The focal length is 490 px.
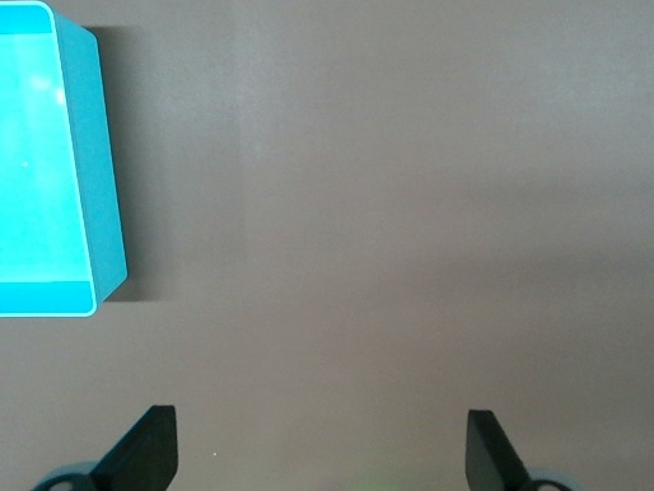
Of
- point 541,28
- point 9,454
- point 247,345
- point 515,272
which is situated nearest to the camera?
point 541,28

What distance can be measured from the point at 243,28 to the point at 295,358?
0.41 metres

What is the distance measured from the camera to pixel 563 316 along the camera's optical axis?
629mm

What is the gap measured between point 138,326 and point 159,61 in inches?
13.23

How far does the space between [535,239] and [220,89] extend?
426mm

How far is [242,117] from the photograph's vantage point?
0.59 meters

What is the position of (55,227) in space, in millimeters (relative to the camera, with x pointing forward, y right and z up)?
(642, -344, 23)

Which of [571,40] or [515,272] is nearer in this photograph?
[571,40]

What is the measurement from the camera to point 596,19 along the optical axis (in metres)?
0.55

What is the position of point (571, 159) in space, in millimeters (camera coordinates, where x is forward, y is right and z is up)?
(583, 298, 104)

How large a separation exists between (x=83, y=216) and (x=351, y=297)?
1.063 feet

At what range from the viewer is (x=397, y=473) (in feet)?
2.29

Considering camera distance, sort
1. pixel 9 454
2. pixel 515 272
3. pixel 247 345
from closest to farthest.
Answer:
pixel 515 272, pixel 247 345, pixel 9 454

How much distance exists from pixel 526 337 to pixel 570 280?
0.310ft

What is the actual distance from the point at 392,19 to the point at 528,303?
388 mm

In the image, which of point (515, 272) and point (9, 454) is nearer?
point (515, 272)

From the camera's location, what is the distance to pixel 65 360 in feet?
2.24

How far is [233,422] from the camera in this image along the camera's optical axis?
0.69 metres

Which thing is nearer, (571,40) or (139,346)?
(571,40)

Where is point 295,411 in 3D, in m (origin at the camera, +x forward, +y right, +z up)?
(0.681, -0.043, -0.230)

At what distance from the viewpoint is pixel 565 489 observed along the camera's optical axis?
10.2 centimetres

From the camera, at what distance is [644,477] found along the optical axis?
2.224 feet

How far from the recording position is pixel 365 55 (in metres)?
0.57
